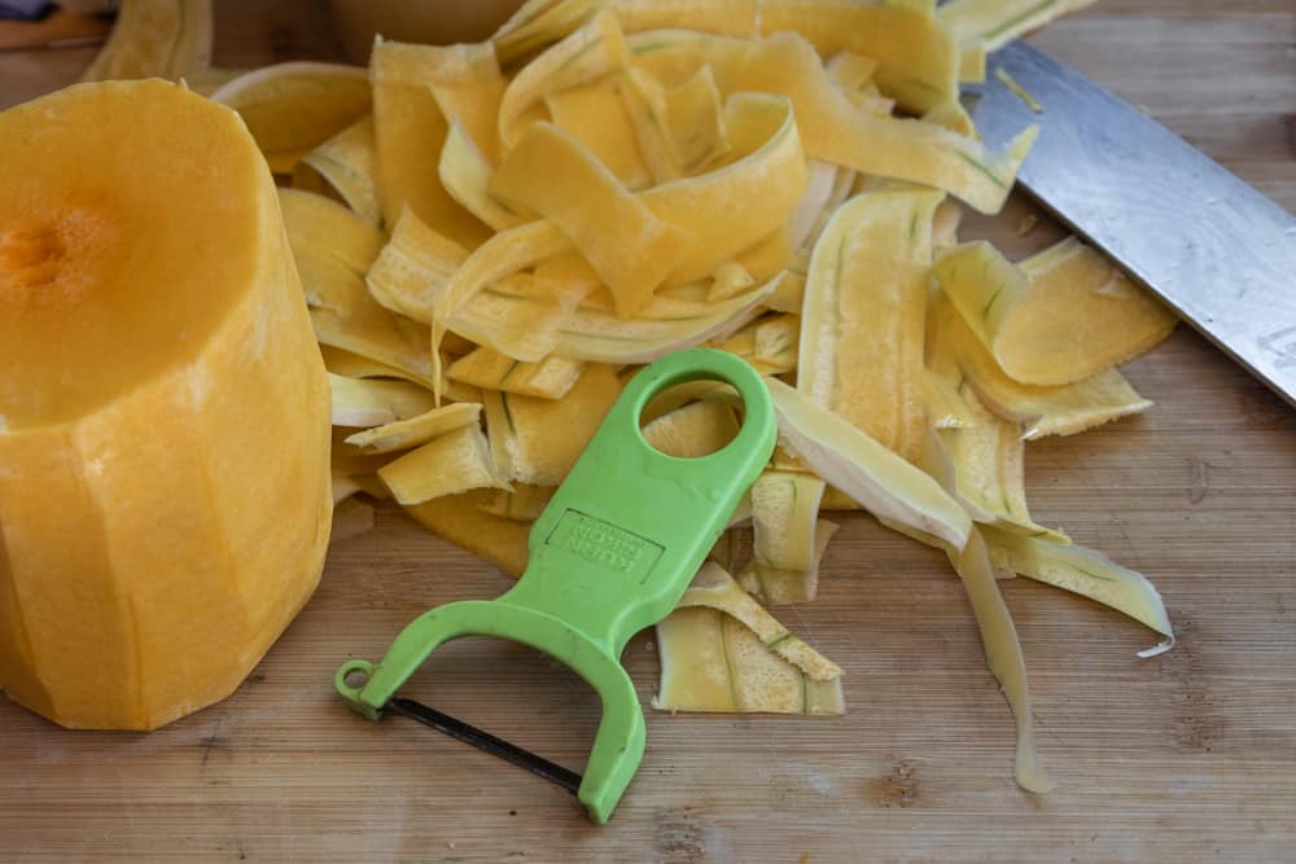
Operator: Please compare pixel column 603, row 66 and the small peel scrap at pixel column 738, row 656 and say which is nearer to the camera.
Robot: small peel scrap at pixel column 738, row 656
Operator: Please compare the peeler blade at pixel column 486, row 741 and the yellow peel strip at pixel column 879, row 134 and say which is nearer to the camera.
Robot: peeler blade
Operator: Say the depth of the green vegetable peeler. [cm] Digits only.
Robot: 45.9
